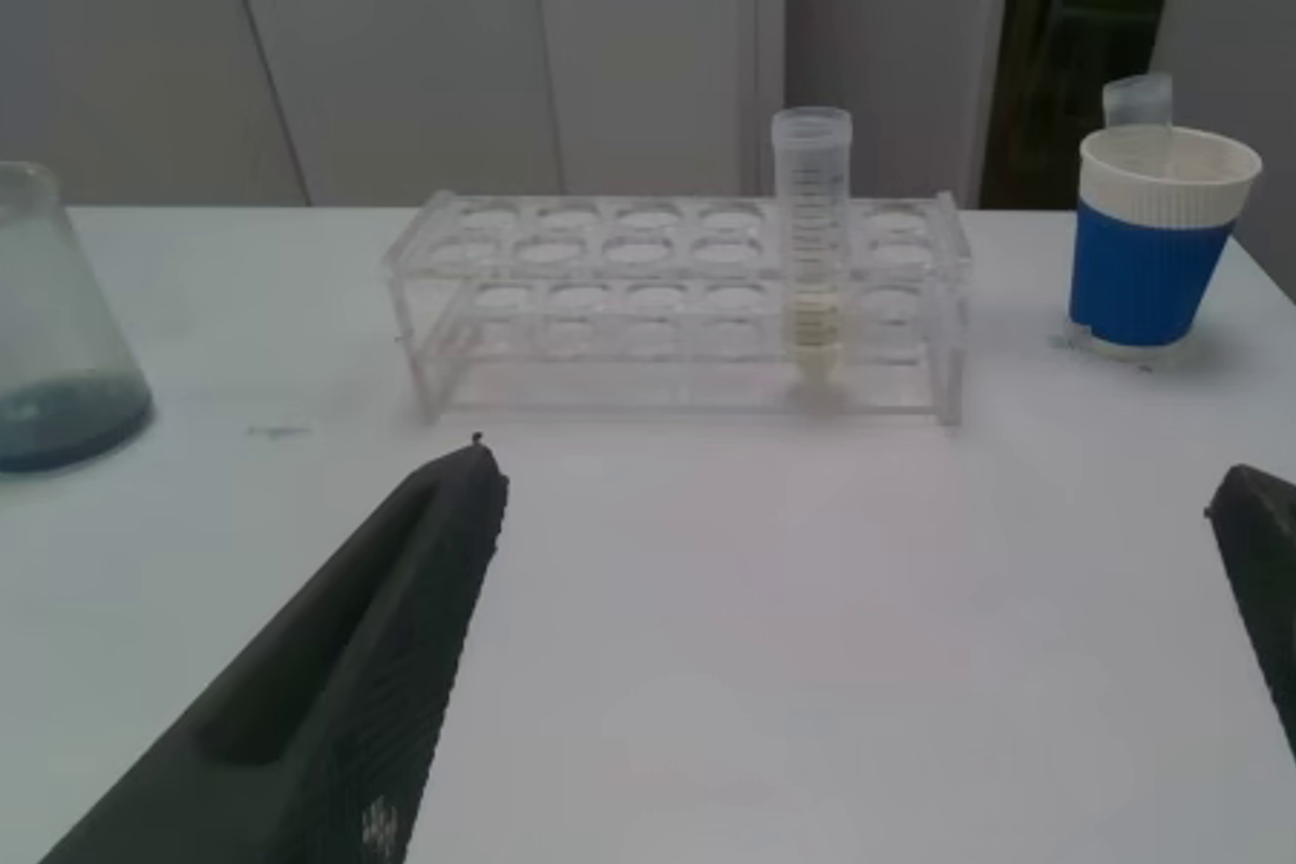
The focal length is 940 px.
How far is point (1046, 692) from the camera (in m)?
0.30
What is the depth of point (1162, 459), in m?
0.39
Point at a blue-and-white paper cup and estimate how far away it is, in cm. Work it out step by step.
Position in the image: (1162, 246)
Endpoints: (1156, 352), (1172, 128)
Apparent span = sqrt((1172 - 1156)^2 + (352 - 128)^2) = 225 px
Real span: about 10.3 cm
Depth = focal length * real span / apparent span = 940 * 10.3 / 225 = 43.0 cm
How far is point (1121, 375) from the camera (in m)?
0.44
